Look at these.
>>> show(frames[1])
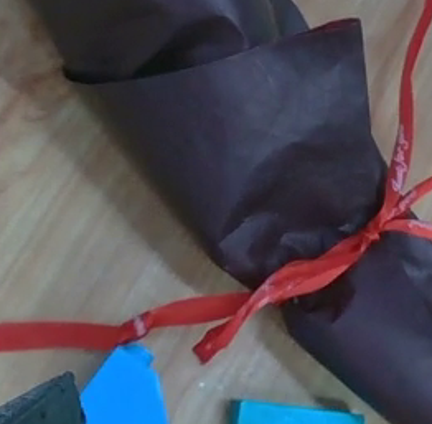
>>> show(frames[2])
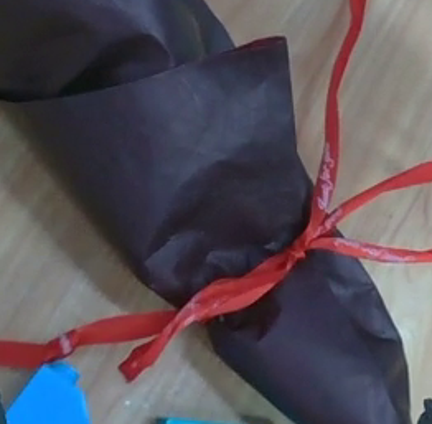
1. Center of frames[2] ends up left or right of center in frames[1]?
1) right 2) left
1
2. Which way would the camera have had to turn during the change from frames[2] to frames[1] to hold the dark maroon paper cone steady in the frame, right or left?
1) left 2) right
2
